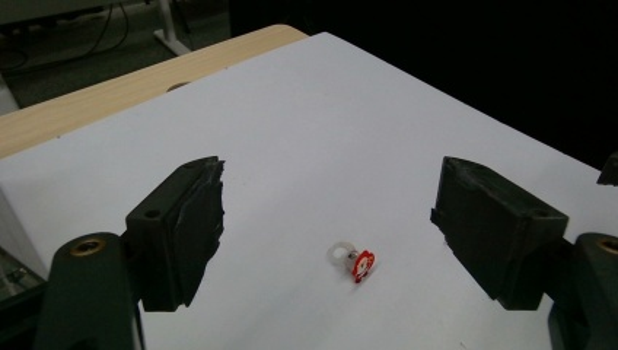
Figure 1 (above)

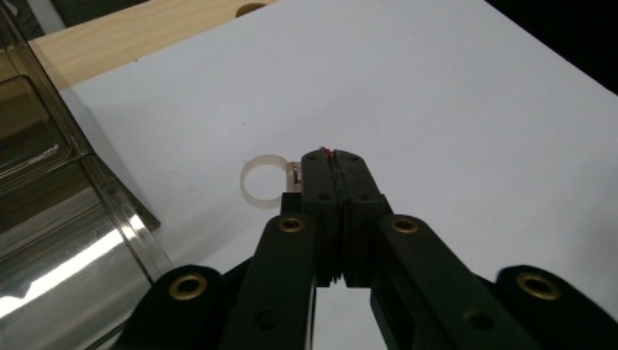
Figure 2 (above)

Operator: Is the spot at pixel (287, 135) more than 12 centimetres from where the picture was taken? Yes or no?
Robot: yes
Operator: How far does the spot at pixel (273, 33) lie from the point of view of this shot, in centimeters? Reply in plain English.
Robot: The distance from the camera to the spot at pixel (273, 33) is 32.6 centimetres.
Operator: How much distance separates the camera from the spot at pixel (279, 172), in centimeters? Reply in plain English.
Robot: Looking through the camera, the spot at pixel (279, 172) is about 25.7 centimetres away.
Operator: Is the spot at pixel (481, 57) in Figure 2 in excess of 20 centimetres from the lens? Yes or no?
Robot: yes
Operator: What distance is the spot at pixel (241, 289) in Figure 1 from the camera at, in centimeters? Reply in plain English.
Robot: From the look of it, the spot at pixel (241, 289) in Figure 1 is 22.8 centimetres from the camera.
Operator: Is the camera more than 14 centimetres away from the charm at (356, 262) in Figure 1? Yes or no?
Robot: yes
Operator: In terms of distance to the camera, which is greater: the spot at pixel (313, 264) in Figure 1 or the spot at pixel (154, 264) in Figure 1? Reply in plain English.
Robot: Between the spot at pixel (313, 264) in Figure 1 and the spot at pixel (154, 264) in Figure 1, the greater distance from the camera belongs to the spot at pixel (313, 264) in Figure 1.
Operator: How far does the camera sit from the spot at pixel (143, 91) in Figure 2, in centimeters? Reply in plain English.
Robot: The camera is separated from the spot at pixel (143, 91) in Figure 2 by 27.3 centimetres.
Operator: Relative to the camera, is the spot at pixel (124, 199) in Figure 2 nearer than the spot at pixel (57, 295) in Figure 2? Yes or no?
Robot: yes
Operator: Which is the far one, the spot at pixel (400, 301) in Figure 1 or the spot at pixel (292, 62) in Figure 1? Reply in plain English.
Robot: From the camera's viewpoint, the farther of the spot at pixel (400, 301) in Figure 1 and the spot at pixel (292, 62) in Figure 1 is the spot at pixel (292, 62) in Figure 1.
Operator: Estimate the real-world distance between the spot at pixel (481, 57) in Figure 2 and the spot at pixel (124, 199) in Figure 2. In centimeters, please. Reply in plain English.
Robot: As the crow flies, the spot at pixel (481, 57) in Figure 2 to the spot at pixel (124, 199) in Figure 2 is 37.9 centimetres.
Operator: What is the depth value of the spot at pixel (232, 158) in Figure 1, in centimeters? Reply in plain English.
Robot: The camera sees the spot at pixel (232, 158) in Figure 1 at a depth of 31.1 centimetres.
